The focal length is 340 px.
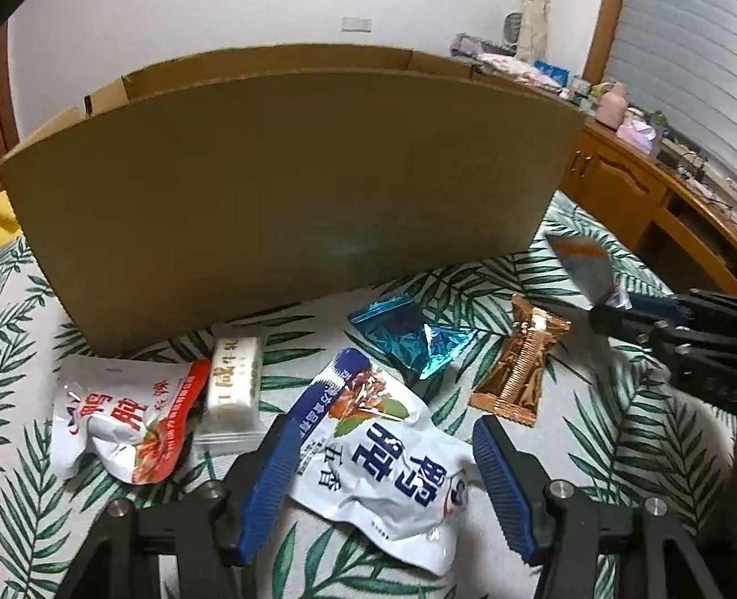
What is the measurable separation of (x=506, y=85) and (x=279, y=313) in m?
0.237

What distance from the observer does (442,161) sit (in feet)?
0.511

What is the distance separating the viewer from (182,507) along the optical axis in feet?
0.206

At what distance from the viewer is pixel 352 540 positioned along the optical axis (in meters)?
0.107

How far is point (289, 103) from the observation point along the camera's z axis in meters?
0.107

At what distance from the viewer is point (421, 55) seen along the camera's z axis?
0.967 ft

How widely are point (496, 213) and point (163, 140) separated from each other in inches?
7.31

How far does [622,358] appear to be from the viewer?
0.607 feet

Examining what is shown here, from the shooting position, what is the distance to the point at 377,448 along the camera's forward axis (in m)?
0.117

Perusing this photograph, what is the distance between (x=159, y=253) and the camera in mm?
127

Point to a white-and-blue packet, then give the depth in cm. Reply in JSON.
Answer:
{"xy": [391, 464], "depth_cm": 11.3}

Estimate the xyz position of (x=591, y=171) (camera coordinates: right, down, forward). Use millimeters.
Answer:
(902, -556, 1130)

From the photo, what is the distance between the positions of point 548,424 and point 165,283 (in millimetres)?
199

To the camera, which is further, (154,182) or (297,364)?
(297,364)

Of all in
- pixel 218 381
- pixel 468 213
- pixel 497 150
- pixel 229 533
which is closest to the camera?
pixel 229 533

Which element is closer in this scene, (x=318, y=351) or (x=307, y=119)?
(x=307, y=119)

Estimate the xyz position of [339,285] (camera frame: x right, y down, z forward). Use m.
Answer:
(-0.016, -0.008, 0.195)

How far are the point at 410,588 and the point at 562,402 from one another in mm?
123
